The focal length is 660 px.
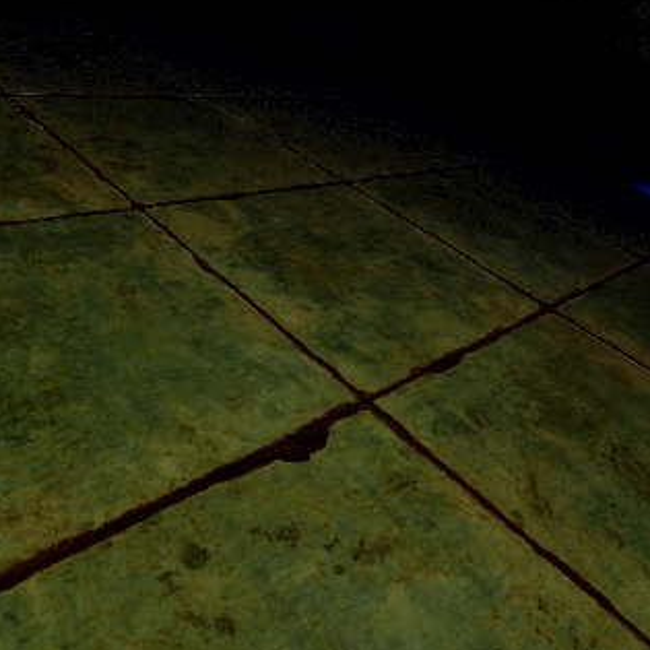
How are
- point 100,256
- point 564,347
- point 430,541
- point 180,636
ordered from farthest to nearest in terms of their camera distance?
1. point 564,347
2. point 100,256
3. point 430,541
4. point 180,636

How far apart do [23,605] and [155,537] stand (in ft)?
0.79

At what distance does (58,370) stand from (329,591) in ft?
2.55

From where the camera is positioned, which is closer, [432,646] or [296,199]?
[432,646]

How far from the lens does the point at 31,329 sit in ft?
5.40

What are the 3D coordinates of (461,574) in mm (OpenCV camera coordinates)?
(274, 489, 1415)

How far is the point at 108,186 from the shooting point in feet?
7.82

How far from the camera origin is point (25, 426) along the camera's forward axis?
55.2 inches

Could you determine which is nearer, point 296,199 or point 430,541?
point 430,541

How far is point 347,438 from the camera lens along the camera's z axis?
1.65 meters

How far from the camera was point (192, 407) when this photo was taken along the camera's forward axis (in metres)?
1.58

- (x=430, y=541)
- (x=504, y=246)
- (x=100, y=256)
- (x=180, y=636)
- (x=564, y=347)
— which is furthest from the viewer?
(x=504, y=246)

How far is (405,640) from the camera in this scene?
4.14 feet

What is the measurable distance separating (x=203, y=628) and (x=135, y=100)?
2.78 meters

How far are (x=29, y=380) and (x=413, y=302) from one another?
1269mm

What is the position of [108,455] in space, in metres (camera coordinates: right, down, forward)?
(-0.44, 0.26, 1.40)

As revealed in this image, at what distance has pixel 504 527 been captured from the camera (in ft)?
5.10

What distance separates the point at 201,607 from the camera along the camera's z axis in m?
1.20

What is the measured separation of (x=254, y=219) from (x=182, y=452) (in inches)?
48.5

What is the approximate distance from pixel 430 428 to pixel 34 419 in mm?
948

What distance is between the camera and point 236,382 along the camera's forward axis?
5.57 feet

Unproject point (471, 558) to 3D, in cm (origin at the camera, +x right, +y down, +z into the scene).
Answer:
(30, 47, 146)

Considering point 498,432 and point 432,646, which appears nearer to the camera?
point 432,646
